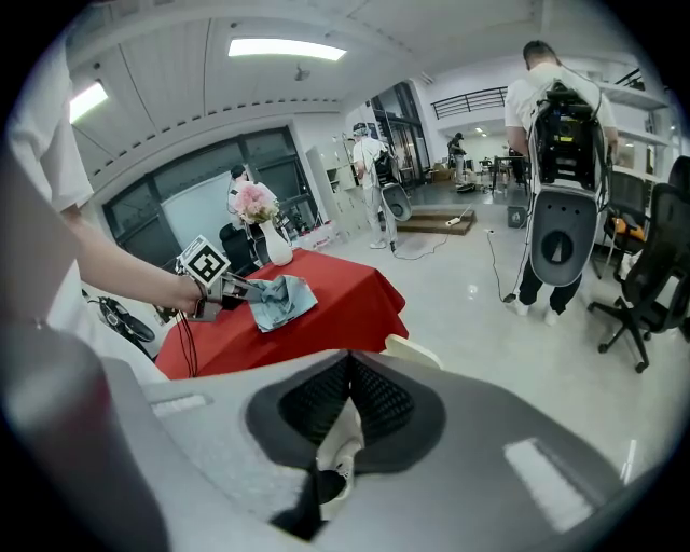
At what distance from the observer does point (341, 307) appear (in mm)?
371

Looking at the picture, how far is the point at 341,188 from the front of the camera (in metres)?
2.813

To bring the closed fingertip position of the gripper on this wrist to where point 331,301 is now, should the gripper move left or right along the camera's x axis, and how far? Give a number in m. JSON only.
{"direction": "left", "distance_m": 0.032}

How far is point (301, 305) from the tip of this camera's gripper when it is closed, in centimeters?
27.0

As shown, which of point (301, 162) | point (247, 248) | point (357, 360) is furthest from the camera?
point (301, 162)

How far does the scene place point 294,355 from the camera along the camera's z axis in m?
0.315

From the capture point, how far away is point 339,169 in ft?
8.785

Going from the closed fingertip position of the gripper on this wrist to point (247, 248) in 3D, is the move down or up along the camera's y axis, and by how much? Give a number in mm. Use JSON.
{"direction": "up", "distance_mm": 339}

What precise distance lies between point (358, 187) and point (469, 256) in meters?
2.373

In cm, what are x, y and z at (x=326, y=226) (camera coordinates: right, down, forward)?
(-43.2, -86.4, 309.5)

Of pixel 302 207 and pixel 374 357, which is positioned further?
pixel 302 207

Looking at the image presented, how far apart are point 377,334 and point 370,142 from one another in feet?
7.340

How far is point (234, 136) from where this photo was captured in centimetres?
210.2

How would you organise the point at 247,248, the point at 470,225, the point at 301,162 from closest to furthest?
1. the point at 247,248
2. the point at 470,225
3. the point at 301,162

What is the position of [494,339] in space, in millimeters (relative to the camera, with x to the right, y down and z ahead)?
(939, 438, 791)

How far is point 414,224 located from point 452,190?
2.171 metres

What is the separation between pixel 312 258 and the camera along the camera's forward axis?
2.166 ft

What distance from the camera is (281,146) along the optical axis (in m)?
2.669

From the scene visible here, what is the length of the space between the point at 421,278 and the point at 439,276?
18.5 cm

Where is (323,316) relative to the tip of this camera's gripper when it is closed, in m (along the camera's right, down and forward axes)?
(-0.047, 0.047, 0.242)

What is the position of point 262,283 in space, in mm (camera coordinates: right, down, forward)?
(-208, 29, 367)

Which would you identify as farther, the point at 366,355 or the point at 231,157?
the point at 231,157

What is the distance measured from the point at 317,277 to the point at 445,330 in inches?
39.85

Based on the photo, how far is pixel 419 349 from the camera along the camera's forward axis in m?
0.353

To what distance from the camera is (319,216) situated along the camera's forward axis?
3.301 m

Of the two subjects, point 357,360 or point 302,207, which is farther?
point 302,207

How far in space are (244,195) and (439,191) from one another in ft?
15.372
